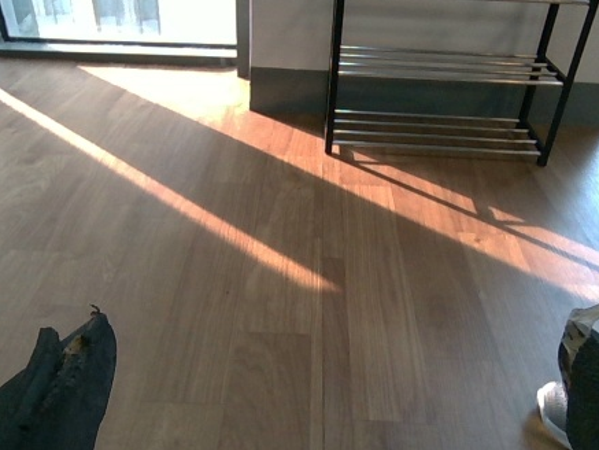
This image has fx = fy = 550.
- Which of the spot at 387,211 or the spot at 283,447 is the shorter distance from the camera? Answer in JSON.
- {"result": "spot at 283,447"}
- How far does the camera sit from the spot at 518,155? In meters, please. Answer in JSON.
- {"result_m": 1.27}
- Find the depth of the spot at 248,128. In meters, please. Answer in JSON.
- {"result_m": 1.33}
